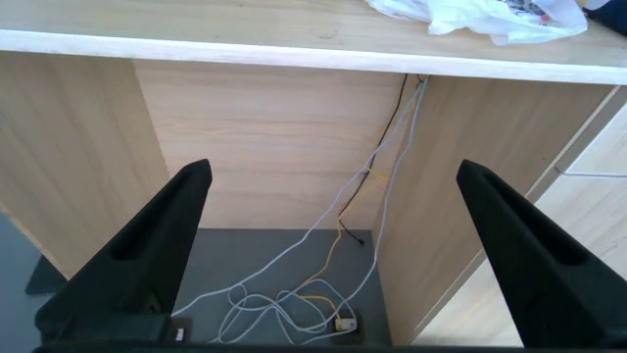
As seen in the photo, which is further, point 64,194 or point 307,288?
point 307,288

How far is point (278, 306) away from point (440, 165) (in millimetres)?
730

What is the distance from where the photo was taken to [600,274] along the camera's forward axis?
0.082 metres

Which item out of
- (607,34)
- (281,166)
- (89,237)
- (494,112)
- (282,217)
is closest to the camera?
(607,34)

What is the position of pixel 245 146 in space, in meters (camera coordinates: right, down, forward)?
(-0.225, -0.123, 1.038)

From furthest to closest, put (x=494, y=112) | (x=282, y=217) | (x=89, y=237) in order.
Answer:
1. (x=282, y=217)
2. (x=89, y=237)
3. (x=494, y=112)

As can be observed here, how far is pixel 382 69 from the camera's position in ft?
1.011

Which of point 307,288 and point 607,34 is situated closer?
point 607,34

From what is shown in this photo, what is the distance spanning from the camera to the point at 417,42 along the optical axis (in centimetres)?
32.8

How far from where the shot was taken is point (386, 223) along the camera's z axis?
118.0 centimetres

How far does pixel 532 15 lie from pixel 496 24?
12.9 centimetres

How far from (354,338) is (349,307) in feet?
0.335

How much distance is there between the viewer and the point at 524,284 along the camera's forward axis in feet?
0.309

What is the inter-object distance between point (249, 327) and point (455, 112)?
91.4 centimetres

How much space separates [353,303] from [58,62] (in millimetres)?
1063

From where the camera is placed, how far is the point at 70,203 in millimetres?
622

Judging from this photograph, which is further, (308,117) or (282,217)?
(282,217)

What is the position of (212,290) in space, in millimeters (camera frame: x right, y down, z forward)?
(-371, 374, 1160)

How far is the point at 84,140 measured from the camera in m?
0.652

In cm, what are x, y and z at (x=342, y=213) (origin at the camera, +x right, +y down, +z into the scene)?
(10.4, 11.0, 129.2)

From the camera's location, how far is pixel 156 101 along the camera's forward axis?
0.905 m

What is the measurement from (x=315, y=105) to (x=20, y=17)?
0.698 metres

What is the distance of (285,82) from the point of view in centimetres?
88.7
